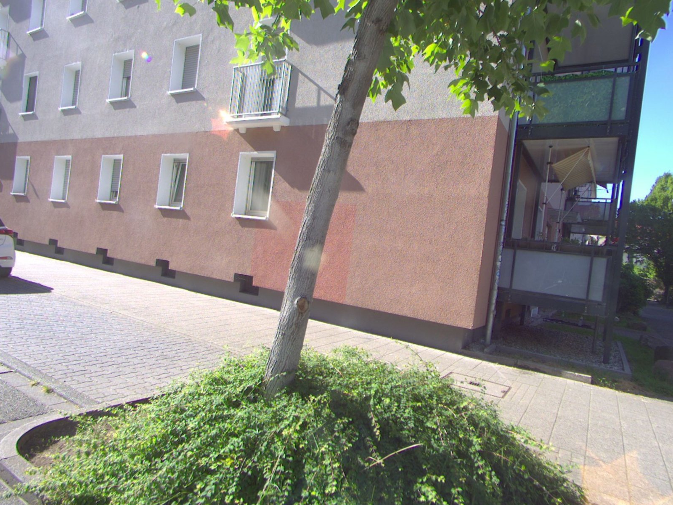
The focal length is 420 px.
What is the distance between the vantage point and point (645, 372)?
6.40m

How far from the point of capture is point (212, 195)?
9950mm

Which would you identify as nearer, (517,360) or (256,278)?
(517,360)

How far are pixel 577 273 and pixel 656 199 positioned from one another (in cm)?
4401

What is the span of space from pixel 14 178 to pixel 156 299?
11.1 m

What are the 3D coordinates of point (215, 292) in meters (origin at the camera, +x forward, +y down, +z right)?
(9.93, 0.90, -2.83)

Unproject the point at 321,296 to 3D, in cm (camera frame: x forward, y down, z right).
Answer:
(802, 81, -29)

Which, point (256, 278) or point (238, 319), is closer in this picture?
point (238, 319)

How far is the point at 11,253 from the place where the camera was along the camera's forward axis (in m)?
9.26

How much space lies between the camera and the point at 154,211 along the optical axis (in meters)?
11.1

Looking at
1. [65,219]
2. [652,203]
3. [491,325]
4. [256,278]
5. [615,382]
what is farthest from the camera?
[652,203]

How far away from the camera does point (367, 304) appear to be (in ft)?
24.4

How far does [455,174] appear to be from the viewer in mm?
6707

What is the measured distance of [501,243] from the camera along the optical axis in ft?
23.0

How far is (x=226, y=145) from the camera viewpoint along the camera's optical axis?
975 centimetres

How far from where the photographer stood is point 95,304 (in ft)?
25.7

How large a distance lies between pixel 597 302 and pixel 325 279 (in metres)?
4.70

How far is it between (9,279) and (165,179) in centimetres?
394

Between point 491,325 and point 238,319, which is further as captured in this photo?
point 238,319

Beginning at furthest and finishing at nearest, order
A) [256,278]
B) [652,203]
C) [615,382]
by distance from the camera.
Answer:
[652,203] → [256,278] → [615,382]

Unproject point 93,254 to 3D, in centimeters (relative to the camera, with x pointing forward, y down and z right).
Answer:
(1257, 6, -704)

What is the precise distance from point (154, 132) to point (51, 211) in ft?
18.3

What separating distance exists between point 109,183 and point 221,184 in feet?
17.0
